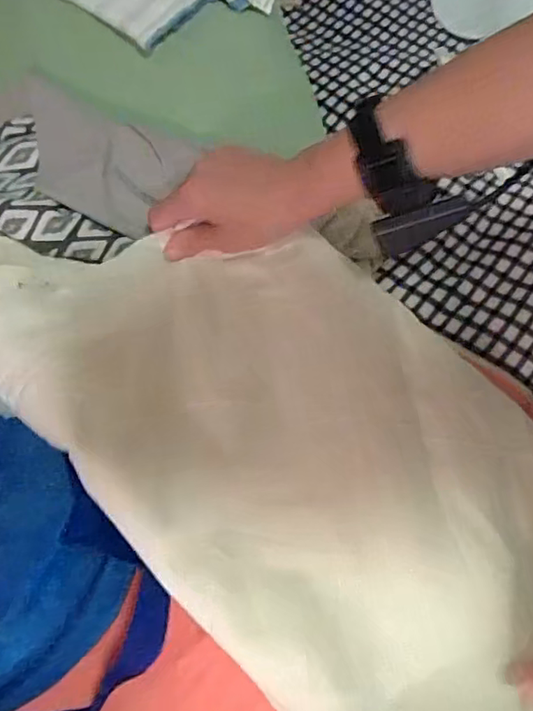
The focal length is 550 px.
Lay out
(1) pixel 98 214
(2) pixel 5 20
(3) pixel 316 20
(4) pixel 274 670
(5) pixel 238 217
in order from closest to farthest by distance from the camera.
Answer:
(4) pixel 274 670
(5) pixel 238 217
(1) pixel 98 214
(2) pixel 5 20
(3) pixel 316 20

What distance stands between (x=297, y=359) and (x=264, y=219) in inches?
4.17

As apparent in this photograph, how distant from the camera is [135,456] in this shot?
0.356 meters

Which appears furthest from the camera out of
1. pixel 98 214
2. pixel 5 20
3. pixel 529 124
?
pixel 5 20

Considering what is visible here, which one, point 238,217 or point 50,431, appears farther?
point 238,217

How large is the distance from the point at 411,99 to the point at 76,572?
354 millimetres

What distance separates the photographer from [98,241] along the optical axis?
47.1cm

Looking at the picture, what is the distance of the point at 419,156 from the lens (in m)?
0.339

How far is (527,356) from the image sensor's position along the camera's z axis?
51.4 cm

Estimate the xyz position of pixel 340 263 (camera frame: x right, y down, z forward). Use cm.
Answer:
(6.4, -7.7, 45.4)

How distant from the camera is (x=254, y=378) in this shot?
392 millimetres

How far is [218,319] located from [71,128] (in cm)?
23.1

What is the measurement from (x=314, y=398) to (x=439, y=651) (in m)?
0.186

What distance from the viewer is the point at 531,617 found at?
1.284 feet

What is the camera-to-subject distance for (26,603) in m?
0.334

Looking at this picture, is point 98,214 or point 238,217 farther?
point 98,214

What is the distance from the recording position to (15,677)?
330 millimetres

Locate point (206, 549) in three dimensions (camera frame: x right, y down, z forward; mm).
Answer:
(-35, 120, 349)

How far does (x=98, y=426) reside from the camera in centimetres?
35.5

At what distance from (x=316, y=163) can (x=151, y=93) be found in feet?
0.739

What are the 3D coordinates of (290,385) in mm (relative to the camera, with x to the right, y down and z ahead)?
(20, 21, 395)

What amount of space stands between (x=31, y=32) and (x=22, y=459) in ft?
1.272

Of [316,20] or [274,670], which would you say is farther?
[316,20]
